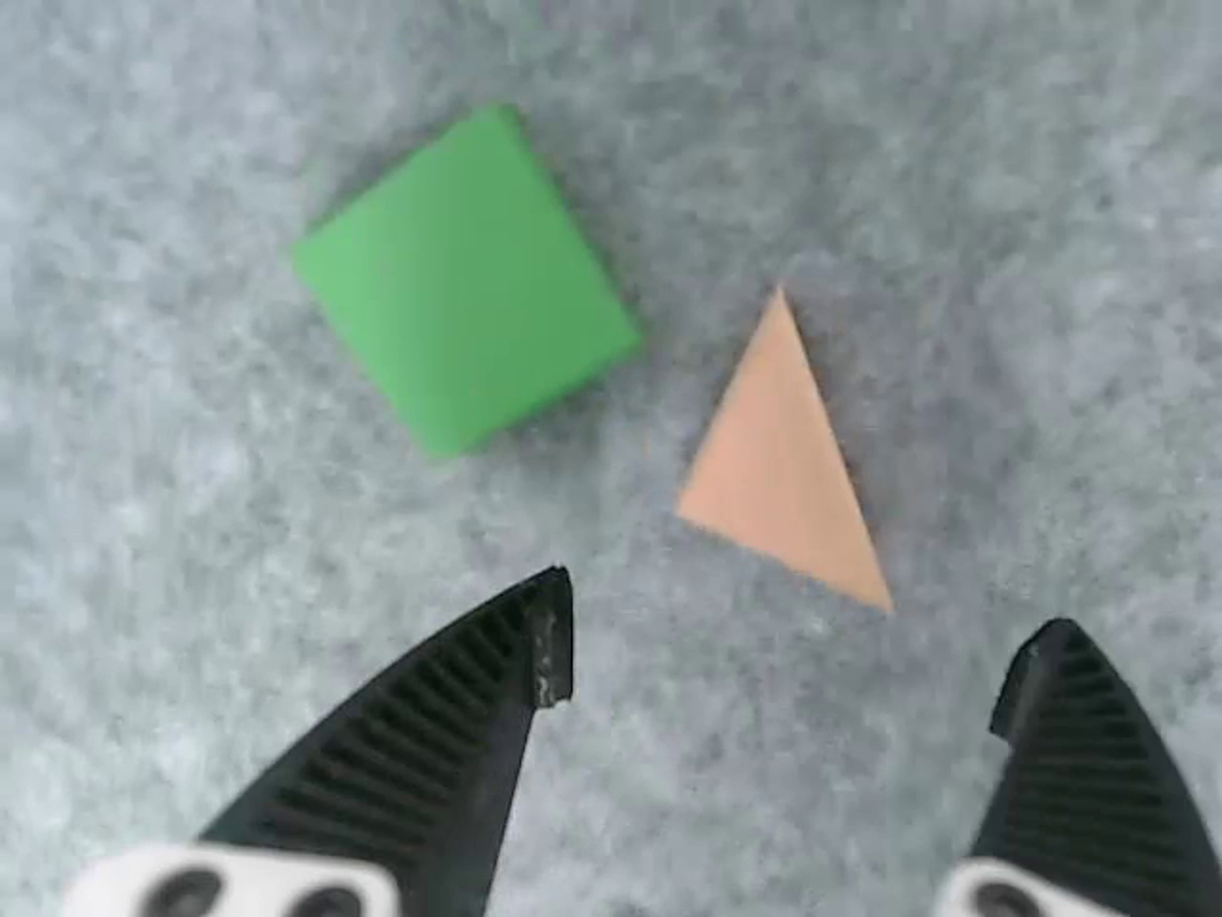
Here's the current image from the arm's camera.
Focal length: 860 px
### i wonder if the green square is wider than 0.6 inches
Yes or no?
yes

